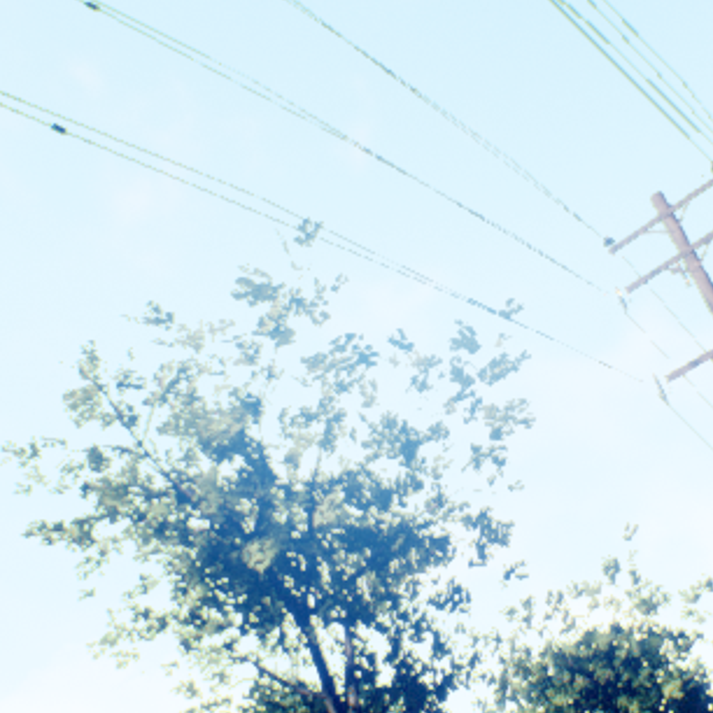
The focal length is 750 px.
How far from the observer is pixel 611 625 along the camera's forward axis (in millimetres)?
45501

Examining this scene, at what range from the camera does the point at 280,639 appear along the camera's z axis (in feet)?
75.5

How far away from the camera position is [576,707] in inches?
2016

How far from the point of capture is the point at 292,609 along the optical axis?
25.1 metres

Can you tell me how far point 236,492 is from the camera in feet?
78.9
